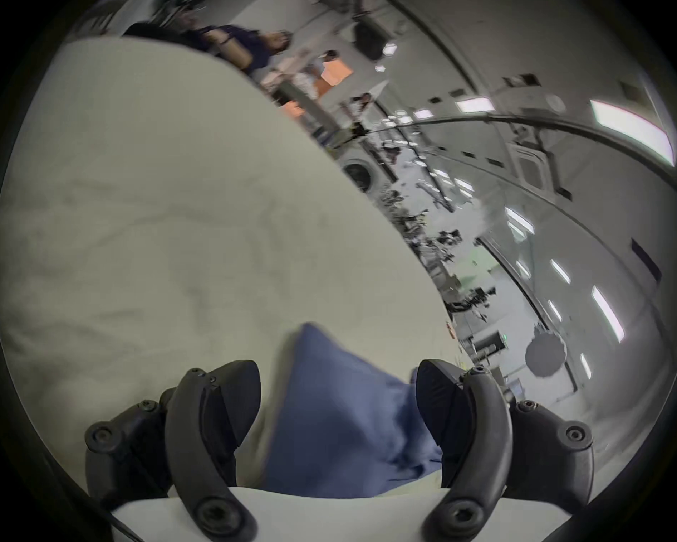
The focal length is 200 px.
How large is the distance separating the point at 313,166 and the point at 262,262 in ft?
1.50

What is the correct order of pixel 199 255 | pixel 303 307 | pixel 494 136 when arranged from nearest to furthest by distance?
pixel 199 255 → pixel 303 307 → pixel 494 136

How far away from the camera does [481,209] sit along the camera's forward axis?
6009mm

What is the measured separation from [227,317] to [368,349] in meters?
0.18

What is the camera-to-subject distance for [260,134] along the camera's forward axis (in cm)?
36.0

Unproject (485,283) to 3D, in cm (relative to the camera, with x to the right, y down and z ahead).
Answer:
(405.0, 34.5, 463.8)

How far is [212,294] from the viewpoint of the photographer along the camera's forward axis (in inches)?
4.99

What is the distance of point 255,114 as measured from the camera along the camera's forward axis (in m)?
0.42

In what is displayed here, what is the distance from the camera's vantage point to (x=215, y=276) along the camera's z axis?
0.448ft

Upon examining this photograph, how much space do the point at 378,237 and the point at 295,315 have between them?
54.5 centimetres

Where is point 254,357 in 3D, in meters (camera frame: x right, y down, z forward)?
(-0.059, 0.061, 0.127)

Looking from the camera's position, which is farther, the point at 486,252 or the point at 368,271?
the point at 486,252

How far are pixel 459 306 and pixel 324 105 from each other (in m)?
6.92

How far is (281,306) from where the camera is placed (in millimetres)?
176

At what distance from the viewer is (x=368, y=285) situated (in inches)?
14.37

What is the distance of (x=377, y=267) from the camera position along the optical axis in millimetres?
467

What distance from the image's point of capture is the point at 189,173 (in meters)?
0.16

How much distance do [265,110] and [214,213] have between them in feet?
2.10

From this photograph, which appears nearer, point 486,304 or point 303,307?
point 303,307

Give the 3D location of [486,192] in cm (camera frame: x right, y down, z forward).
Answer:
(561.5, -300.5, 599.7)

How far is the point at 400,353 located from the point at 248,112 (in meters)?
0.65

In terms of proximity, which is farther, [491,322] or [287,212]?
[491,322]

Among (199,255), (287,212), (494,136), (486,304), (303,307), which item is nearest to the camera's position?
(199,255)
